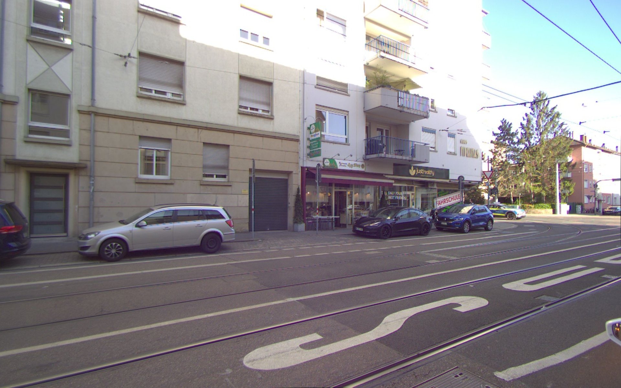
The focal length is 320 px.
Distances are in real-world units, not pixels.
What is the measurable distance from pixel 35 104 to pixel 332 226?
14339 millimetres

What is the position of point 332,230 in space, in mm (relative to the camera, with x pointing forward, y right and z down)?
(15969, 1003, 1643)

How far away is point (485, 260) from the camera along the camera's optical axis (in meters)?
7.99

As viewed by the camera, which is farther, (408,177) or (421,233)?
(408,177)

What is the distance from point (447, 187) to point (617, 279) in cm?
2094

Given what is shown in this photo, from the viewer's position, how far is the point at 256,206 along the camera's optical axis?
15720 millimetres

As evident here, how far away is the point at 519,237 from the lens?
12986 millimetres

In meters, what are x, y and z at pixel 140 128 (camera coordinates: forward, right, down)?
(12.62, -6.81, -2.60)

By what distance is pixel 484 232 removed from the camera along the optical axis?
15.7m

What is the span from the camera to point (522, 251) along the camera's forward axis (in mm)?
9589

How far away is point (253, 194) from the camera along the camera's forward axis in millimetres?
15621

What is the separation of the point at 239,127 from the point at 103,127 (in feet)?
17.3

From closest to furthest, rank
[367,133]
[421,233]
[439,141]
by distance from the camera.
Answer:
[421,233], [367,133], [439,141]

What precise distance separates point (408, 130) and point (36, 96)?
19649mm

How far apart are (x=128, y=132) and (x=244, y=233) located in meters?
5.96

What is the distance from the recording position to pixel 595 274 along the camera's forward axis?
6.60 m

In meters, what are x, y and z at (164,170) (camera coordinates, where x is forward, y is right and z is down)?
(13.61, -6.33, -1.05)

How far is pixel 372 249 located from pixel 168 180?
865cm

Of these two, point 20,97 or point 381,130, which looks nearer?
point 20,97

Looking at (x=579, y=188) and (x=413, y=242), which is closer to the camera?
(x=413, y=242)

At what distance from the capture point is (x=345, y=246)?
11.0m

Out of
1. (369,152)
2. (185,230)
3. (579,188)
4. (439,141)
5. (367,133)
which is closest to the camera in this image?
(185,230)

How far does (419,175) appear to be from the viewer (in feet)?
72.8
